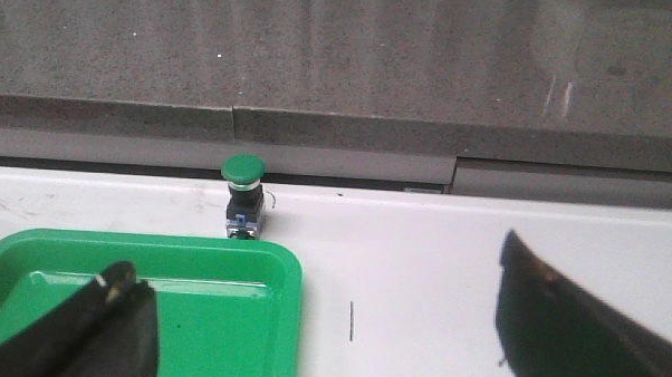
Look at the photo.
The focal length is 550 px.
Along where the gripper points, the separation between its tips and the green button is 35 centimeters.
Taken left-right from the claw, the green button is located 7 centimeters left.
